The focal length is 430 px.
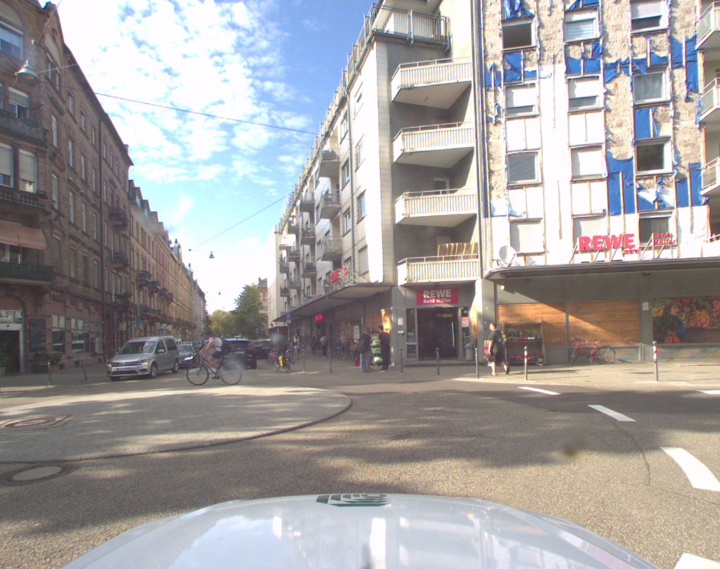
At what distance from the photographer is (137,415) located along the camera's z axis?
7387mm

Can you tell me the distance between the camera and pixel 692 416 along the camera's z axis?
7027 mm

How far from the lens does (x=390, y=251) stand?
64.2 feet

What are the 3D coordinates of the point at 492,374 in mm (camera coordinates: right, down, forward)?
(4313, 2919, 13977)

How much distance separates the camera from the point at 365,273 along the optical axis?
21.7 meters

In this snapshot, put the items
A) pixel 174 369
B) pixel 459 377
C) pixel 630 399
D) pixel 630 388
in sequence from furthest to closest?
pixel 174 369 → pixel 459 377 → pixel 630 388 → pixel 630 399

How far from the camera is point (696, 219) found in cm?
1713

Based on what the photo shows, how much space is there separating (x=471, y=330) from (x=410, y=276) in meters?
3.53

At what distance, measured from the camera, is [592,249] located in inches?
612

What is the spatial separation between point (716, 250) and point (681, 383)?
8132 mm

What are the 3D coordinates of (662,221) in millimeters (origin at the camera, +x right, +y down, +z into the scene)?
(11615, -2319, 17371)

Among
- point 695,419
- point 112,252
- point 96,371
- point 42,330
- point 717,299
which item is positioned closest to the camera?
point 695,419

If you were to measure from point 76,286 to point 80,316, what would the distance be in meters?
2.02

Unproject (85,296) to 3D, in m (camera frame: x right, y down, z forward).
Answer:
(-18.21, 0.83, 27.92)

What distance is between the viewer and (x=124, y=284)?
3953 centimetres

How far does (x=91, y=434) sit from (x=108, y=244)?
3248cm

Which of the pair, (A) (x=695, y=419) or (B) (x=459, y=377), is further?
(B) (x=459, y=377)

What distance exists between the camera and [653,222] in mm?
17438

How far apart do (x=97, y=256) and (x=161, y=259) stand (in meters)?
30.0

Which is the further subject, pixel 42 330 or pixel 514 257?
pixel 42 330

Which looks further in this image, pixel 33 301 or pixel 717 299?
pixel 33 301

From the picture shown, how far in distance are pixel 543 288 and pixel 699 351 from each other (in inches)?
238

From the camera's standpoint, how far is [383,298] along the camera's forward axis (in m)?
20.5
